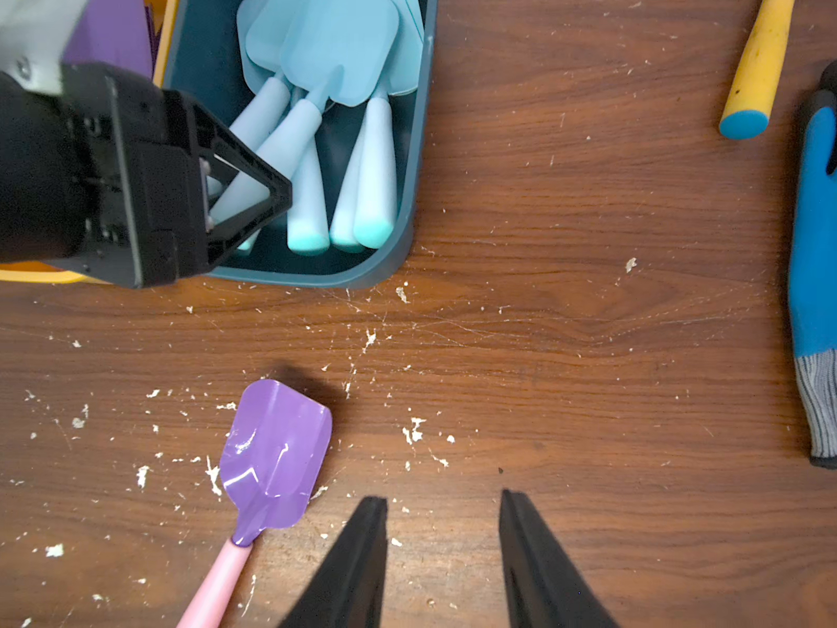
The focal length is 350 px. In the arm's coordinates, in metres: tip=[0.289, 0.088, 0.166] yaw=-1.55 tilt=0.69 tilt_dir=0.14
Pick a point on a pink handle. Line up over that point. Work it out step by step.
Pink handle: at (217, 589)
Going straight down, the gripper lands at: (457, 447)
Offset right in the picture ≈ -0.156 m
Offset up in the picture ≈ -0.083 m
Picture right, in the arm's axes = (cos(yaw), sin(yaw)) = (cos(-1.55), sin(-1.55)) = (0.021, -1.000)
Picture up, in the arm's axes = (-sin(yaw), cos(yaw)) = (1.000, 0.021)
Move = offset right × picture right + offset up × picture up = -0.156 × (0.021, -1.000) + (-0.083) × (1.000, 0.021) = (-0.086, 0.154) m
Target = tip + move = (0.289, 0.088) + (-0.086, 0.154) = (0.203, 0.242) m
Distance to move = √((-0.086)² + 0.154²) = 0.176 m
Lined up to begin with (within 0.02 m)? 0.176 ≥ 0.02, so no
